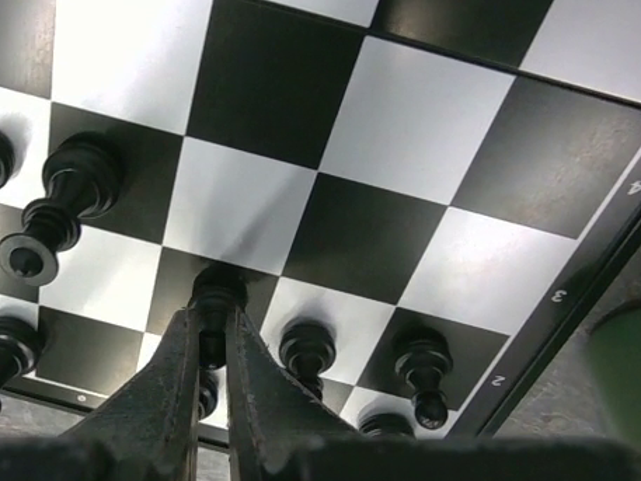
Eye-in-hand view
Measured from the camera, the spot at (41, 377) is 18.0 centimeters away.
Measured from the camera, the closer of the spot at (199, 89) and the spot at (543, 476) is the spot at (543, 476).
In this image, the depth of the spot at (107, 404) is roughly 8.5 centimeters.
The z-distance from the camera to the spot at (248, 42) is 12.5 centimeters.
